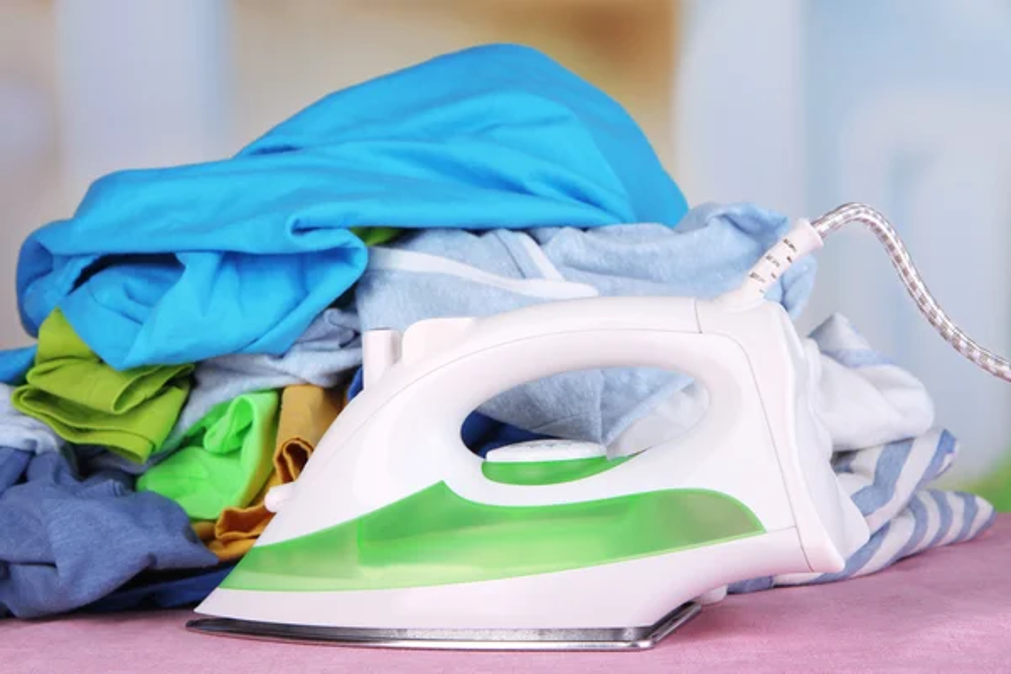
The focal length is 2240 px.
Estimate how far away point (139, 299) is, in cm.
109.4
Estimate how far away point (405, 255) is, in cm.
107.9
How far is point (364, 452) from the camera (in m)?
0.944
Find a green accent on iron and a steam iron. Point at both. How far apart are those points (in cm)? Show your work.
Green accent on iron: pixel (489, 538), depth ≈ 92.1 cm
Steam iron: pixel (546, 499), depth ≈ 92.3 cm
Offset across the image ≈ 2.8 cm
Depth offset = 92.3 - 92.1 = 0.2 cm
Distance = √(offset across the image² + depth offset²) = √(2.8² + 0.2²) = 2.8 cm
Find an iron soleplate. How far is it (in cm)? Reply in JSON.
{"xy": [459, 637], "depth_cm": 91.3}
